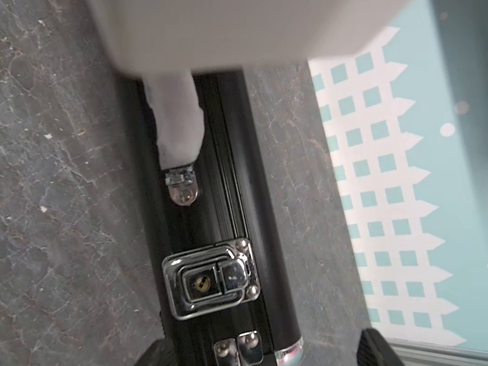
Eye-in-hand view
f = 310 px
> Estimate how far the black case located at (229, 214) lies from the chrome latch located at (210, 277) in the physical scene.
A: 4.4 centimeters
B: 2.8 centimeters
B: 2.8 centimeters
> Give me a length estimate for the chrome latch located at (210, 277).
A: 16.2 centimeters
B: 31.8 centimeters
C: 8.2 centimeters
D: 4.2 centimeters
D: 4.2 centimeters
